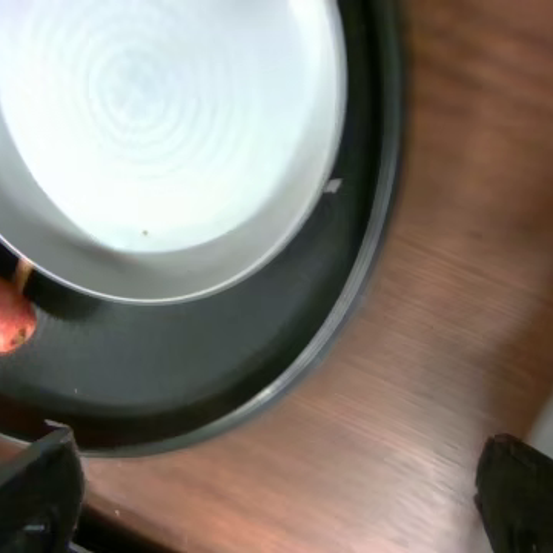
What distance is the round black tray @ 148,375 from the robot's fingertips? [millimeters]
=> About 200 millimetres
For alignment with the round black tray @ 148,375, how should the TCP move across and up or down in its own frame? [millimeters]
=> Left 76 millimetres, down 96 millimetres
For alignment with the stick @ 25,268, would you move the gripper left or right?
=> Left
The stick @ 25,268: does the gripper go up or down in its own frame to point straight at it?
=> Down
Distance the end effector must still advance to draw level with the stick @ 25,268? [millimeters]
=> About 175 millimetres
